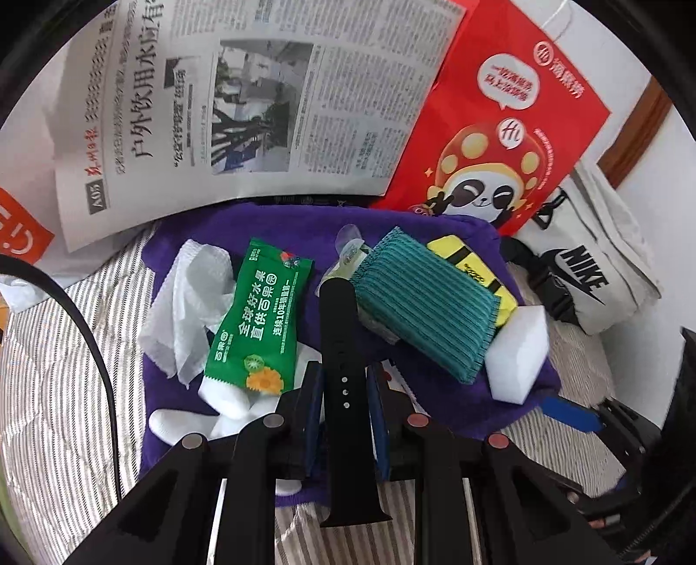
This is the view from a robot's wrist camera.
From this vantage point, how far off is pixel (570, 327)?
From where the picture was taken, pixel (570, 327) is about 31.5 cm away.
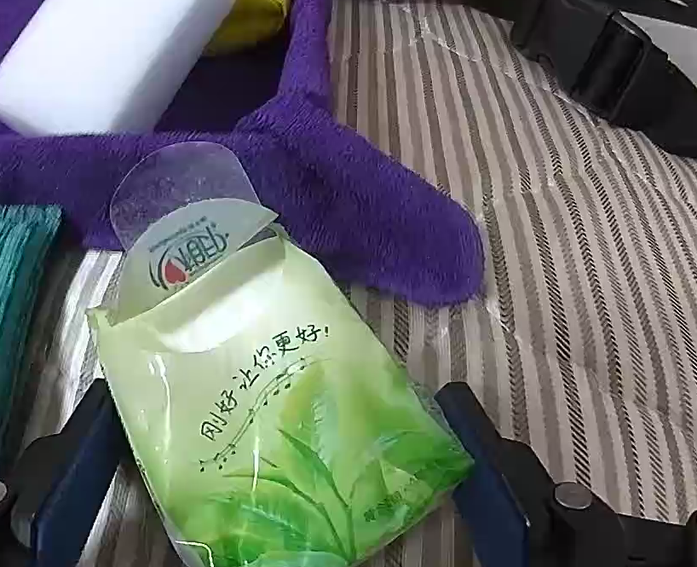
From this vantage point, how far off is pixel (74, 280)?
From where the picture was taken, pixel (74, 280) is about 13.7 cm away.
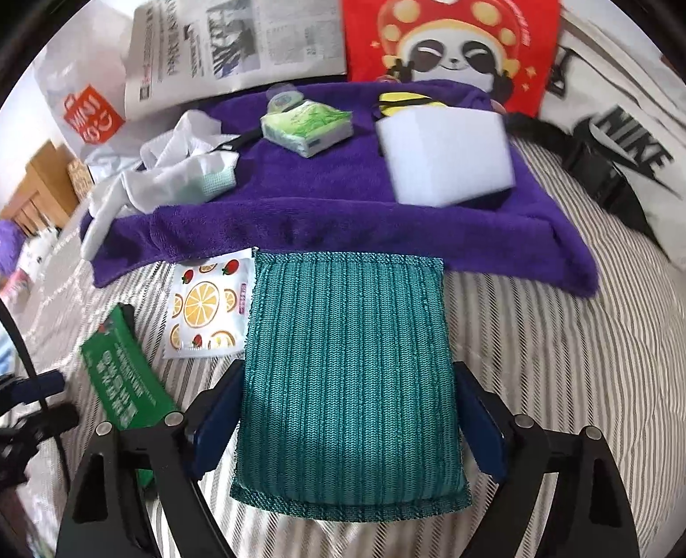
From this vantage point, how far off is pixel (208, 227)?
From where the picture was taken, pixel (208, 227) is about 14.0 cm away.
